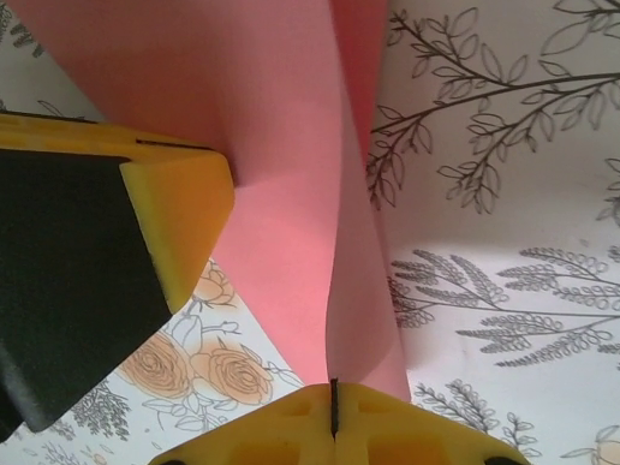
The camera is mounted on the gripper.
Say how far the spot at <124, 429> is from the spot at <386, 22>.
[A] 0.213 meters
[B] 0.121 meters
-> [A] 0.213 meters
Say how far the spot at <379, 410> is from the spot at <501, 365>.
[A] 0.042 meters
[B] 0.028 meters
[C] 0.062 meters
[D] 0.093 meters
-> [C] 0.062 meters
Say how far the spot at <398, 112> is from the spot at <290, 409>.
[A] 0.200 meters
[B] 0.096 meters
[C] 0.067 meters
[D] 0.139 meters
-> [C] 0.067 meters
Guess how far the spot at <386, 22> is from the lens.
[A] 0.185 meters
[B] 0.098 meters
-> [B] 0.098 meters
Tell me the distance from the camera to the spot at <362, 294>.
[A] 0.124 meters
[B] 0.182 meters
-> [A] 0.124 meters
